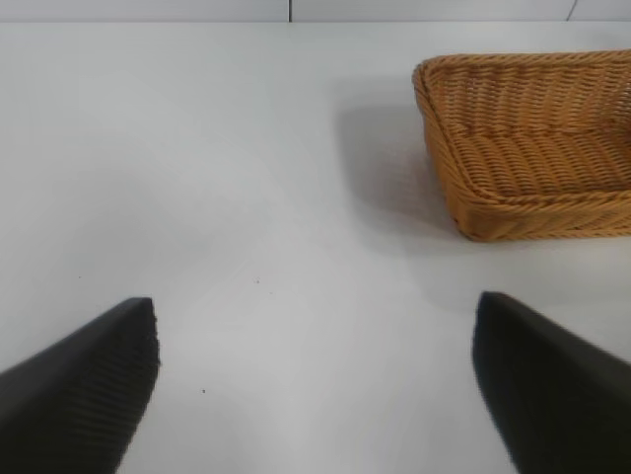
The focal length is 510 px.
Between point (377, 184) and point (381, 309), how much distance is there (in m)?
0.14

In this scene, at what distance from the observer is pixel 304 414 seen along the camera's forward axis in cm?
35.5

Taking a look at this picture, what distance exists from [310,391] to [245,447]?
2.25 inches

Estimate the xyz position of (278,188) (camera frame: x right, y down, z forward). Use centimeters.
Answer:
(-4.2, -3.5, 49.2)

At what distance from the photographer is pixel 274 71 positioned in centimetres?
61.0

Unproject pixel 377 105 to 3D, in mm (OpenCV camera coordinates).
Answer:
(63, -135, 582)

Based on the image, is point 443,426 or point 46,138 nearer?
point 443,426

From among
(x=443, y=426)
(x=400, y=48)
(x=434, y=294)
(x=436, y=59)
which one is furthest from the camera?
(x=400, y=48)

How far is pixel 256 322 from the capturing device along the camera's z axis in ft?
1.31

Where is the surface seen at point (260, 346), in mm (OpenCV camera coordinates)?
(-46, 92, 386)

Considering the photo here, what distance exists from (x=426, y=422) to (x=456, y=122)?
0.31m

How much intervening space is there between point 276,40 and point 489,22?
0.30m

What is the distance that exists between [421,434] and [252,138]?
32.8cm

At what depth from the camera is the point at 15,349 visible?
1.226 ft

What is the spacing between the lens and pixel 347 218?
0.47 metres

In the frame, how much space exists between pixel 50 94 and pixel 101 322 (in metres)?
0.54

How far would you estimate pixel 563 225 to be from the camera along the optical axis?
424mm

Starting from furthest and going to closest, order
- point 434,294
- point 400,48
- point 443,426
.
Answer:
point 400,48 → point 434,294 → point 443,426

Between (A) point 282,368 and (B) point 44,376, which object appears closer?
(B) point 44,376

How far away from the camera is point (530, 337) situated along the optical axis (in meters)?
0.10

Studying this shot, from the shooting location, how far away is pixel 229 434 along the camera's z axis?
1.130ft

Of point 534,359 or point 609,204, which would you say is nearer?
point 534,359

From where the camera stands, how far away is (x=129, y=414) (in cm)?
10.8
